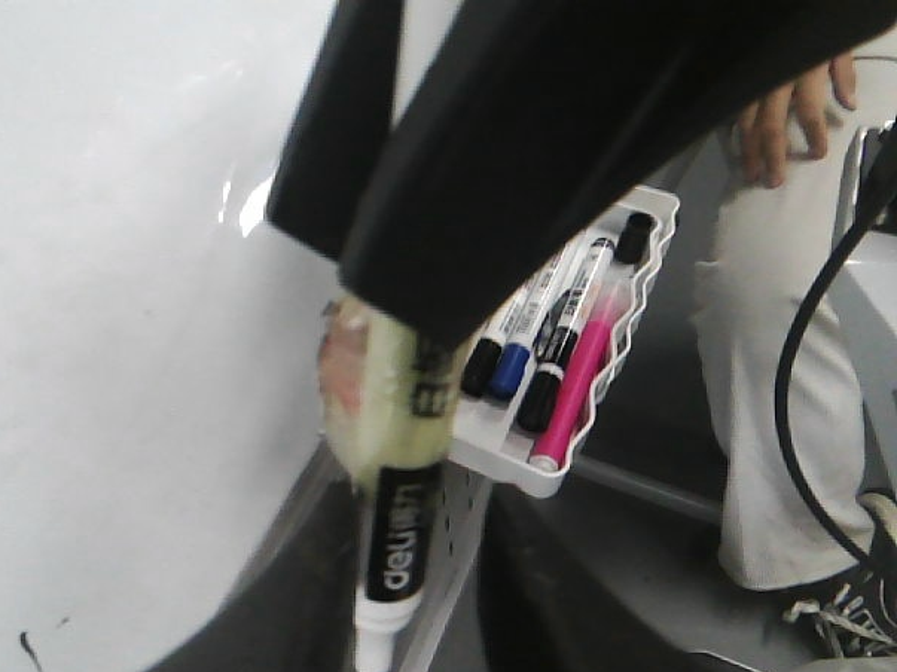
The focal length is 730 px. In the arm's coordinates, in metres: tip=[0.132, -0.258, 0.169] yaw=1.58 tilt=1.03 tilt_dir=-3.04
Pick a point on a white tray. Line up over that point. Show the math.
White tray: pixel (655, 223)
Where the gripper would land: (420, 542)
Offset right in the image ~ 0.134 m
Offset up in the image ~ 0.331 m
Image right, in the arm's axes = (cos(yaw), sin(yaw)) = (cos(1.58), sin(1.58)) = (-0.009, 1.000)
Image up, in the arm's axes = (-sin(yaw), cos(yaw)) = (-1.000, -0.009)
Move = offset right * image right + offset up * image up = 0.134 * (-0.009, 1.000) + 0.331 * (-1.000, -0.009) = (-0.332, 0.131) m
Target = tip + move = (0.132, -0.258) + (-0.332, 0.131) = (-0.200, -0.127) m
Distance to move = sqrt((-0.332)**2 + 0.131**2) = 0.357 m
Lined up to begin with (within 0.02 m)? 0.357 >= 0.02, so no
